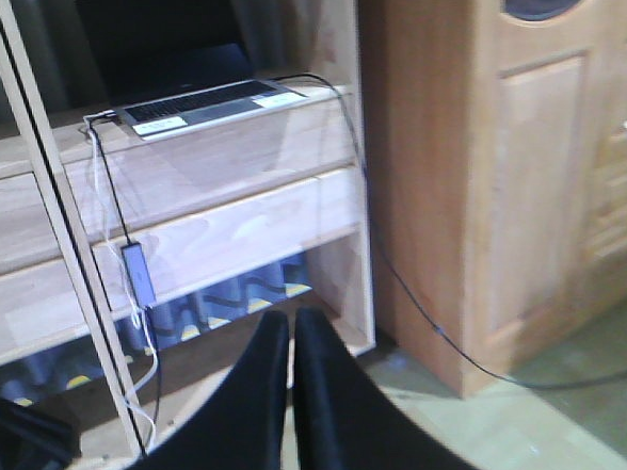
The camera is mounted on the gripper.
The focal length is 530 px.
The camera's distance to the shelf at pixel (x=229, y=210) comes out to 39 inches.
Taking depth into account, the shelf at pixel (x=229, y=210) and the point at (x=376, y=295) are 26 inches apart.
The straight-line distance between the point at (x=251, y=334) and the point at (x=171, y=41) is 30 inches.
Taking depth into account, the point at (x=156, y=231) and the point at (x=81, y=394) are 23 inches apart.
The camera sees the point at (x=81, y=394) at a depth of 51 inches.
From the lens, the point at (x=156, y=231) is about 37 inches away.
